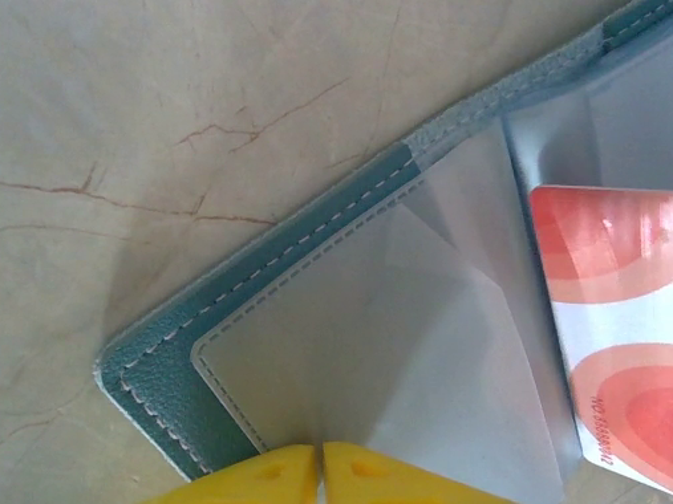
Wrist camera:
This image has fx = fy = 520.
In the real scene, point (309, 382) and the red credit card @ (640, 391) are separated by 64 mm, point to point.
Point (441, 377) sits 98 mm from the camera.
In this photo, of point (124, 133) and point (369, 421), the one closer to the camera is point (124, 133).
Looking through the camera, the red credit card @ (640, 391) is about 100 mm away.
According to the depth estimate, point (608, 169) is 93 mm from the camera.
